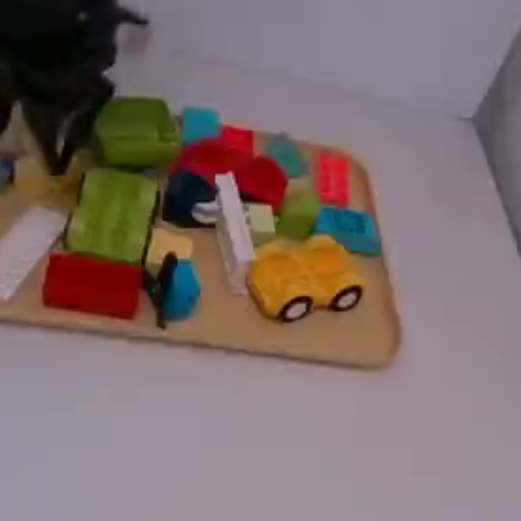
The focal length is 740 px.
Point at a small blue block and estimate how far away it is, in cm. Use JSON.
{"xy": [348, 225], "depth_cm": 63.6}
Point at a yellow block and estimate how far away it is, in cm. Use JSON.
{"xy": [163, 244], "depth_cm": 56.1}
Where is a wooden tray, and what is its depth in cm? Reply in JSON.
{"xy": [363, 336], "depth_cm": 58.7}
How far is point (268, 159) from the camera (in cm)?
64.6
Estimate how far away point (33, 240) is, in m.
0.537
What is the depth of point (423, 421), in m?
0.556
